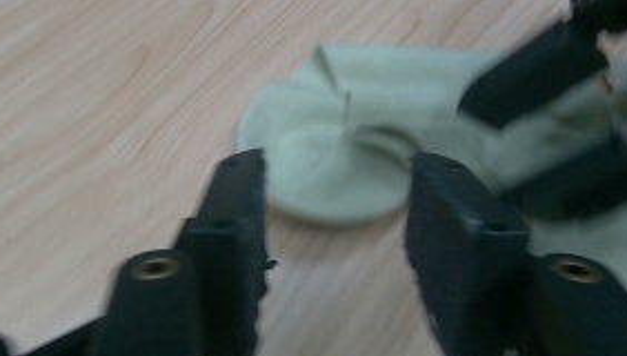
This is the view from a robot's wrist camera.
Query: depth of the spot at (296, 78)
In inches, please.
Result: 8.3 in
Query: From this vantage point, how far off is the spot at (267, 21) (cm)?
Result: 23.6 cm
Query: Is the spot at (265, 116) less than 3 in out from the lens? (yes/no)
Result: No
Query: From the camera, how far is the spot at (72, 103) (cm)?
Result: 20.8 cm
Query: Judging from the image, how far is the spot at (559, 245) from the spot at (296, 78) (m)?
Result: 0.120 m
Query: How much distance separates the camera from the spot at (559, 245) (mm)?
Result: 167 mm
